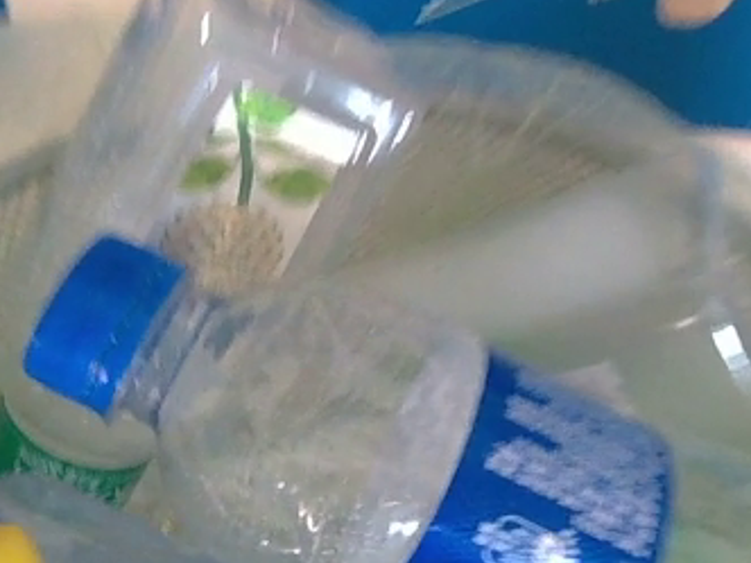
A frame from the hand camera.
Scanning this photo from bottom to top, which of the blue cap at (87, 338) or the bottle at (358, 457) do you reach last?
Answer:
The blue cap.
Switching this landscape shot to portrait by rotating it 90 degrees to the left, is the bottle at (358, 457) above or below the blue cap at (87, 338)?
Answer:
Above.
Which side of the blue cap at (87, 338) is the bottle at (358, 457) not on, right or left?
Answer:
Left.
